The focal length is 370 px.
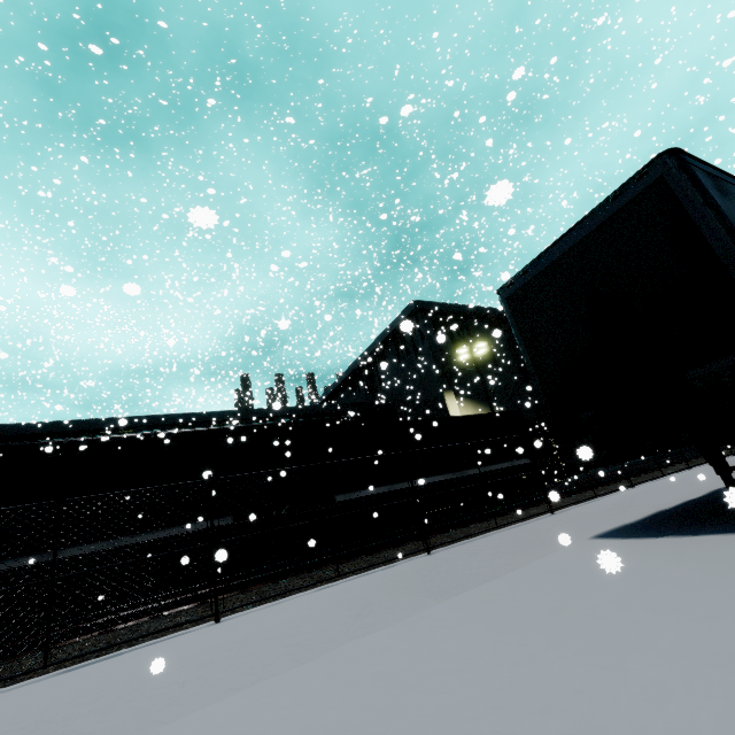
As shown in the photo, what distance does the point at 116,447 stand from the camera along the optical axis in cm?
2450

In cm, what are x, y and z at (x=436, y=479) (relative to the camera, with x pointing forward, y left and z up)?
(1473, -279, -449)

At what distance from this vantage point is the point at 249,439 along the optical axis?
1228 cm

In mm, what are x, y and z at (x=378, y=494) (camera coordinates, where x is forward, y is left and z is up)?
(13273, -394, -4583)

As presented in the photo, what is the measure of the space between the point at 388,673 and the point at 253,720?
0.77 metres

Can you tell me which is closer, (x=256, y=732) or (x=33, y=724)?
(x=256, y=732)

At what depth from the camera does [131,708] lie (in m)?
3.27

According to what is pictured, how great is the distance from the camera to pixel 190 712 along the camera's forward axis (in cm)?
320

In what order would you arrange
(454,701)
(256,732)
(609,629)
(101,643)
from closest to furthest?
(454,701)
(256,732)
(609,629)
(101,643)

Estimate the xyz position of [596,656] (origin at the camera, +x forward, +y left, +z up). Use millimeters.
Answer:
(1814, -1131, -1426)

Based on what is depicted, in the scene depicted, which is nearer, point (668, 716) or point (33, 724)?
point (668, 716)

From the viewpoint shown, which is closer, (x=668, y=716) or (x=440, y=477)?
(x=668, y=716)

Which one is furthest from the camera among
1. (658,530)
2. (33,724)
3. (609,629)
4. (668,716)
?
(658,530)

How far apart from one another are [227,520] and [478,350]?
2000 cm

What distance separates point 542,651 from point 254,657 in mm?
3192

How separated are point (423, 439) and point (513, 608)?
12789mm

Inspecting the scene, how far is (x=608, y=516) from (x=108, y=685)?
1022 centimetres

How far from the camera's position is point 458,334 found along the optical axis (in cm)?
3142

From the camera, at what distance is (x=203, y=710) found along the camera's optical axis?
2.24m

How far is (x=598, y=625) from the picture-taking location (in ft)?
7.14

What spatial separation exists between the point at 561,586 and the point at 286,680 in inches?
88.3

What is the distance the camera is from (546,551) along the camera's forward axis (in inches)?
276

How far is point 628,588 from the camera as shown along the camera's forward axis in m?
2.62
